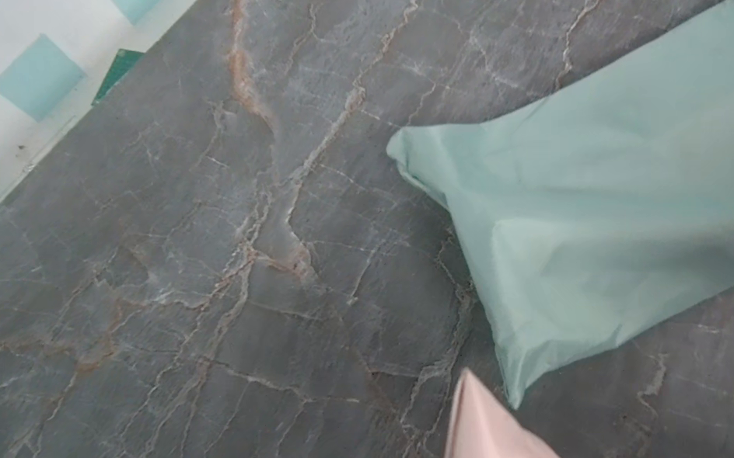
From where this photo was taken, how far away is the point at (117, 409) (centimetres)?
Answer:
18
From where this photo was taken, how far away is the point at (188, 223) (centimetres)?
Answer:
21
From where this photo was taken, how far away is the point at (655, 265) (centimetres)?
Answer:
13
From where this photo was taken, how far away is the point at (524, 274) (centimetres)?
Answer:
13
